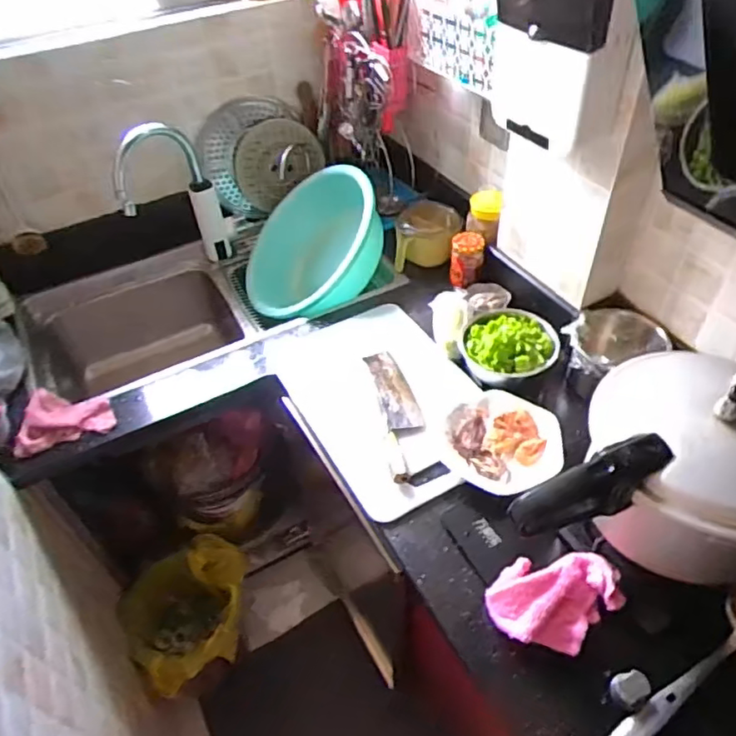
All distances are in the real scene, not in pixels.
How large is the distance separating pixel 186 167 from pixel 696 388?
3.680ft

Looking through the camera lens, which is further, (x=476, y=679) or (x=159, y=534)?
(x=159, y=534)

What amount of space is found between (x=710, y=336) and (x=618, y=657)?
526 mm

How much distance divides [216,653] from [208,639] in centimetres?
3.9

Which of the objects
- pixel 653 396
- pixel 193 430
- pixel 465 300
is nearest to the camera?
pixel 653 396

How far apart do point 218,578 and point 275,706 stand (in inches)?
15.56

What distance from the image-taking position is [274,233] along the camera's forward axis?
140.9 centimetres

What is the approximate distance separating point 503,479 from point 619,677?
11.53 inches

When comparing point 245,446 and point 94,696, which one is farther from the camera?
point 245,446

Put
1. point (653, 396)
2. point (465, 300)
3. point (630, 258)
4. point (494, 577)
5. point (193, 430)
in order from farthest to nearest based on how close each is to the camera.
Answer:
point (193, 430)
point (465, 300)
point (630, 258)
point (494, 577)
point (653, 396)

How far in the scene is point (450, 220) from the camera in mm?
1379

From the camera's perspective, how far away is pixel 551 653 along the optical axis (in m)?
0.75

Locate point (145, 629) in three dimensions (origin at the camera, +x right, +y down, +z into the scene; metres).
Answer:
(-0.501, 0.587, 1.317)

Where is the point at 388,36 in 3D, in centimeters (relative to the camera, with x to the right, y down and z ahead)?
(4.0, -65.8, 116.2)

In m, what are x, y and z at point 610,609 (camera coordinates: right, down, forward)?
(0.310, 0.308, 0.747)

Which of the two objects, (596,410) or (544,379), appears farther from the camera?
(544,379)

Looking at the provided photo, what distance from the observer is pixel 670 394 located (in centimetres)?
71.6

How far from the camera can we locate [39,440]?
1.00m

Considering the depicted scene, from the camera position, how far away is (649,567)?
0.74 metres

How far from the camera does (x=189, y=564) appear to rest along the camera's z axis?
1358 millimetres

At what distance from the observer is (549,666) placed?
747mm

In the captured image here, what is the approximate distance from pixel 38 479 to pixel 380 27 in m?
1.07

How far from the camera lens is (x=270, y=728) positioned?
4.826 feet
